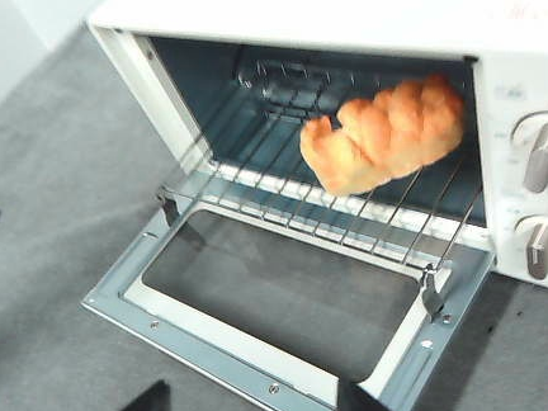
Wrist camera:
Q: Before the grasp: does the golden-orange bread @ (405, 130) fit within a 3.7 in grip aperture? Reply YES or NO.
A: YES
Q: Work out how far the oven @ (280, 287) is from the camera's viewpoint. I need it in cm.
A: 47.9 cm
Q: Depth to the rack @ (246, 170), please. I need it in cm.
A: 51.2 cm
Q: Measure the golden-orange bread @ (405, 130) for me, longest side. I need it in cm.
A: 10.1 cm
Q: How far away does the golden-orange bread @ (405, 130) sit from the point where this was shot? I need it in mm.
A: 359 mm
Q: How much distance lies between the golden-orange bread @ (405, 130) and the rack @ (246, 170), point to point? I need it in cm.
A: 18.3 cm
